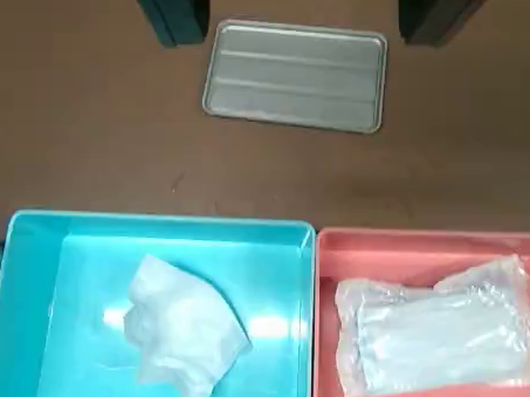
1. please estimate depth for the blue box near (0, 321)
0.454 metres
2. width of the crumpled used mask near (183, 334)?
0.134 metres
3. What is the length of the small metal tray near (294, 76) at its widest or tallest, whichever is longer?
0.241 metres
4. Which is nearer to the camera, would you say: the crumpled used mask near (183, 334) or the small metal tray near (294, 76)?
the crumpled used mask
